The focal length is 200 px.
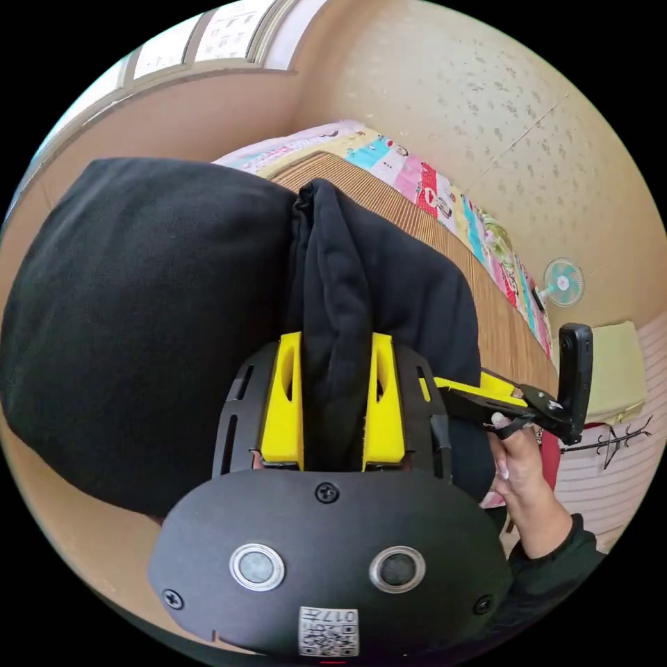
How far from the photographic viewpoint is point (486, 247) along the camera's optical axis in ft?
2.719

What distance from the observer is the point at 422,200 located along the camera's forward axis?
64.9cm

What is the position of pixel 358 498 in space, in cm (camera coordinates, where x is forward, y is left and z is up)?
(4.5, -0.6, -4.5)

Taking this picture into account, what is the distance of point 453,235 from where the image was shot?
0.655 m

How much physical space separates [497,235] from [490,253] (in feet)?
0.945

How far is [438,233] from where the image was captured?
59.6 centimetres

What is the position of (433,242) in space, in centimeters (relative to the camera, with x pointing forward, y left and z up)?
(55.8, -32.1, 32.4)

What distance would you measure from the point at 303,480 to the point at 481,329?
0.686 meters

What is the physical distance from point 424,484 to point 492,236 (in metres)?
1.488

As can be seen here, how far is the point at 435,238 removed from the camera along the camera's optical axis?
22.49 inches

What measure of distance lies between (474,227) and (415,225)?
2.190 feet

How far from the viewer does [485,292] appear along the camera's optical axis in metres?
0.628

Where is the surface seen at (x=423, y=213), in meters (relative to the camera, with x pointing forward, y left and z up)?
(0.602, -0.322, 0.470)

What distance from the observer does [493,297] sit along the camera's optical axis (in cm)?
66.0

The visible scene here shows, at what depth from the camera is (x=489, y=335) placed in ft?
1.804

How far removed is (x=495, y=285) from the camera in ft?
2.345
